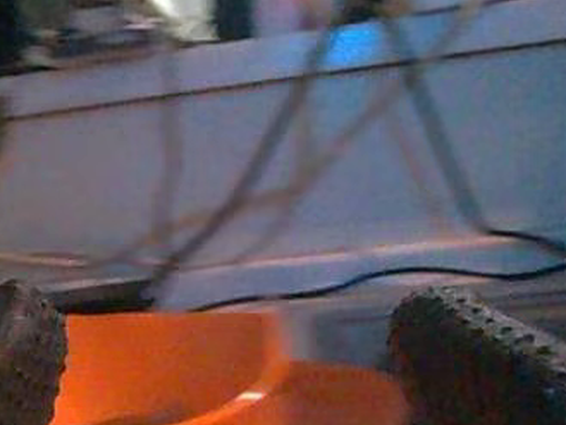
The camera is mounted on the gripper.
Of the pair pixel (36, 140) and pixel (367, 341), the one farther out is pixel (36, 140).
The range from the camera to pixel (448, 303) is 98 mm.
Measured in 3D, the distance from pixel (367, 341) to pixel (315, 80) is 226 mm.
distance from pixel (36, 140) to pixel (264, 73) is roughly 214 mm
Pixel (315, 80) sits 613 mm from the camera.
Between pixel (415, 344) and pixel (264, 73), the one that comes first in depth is pixel (415, 344).
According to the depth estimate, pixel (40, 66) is 582 mm from the camera.
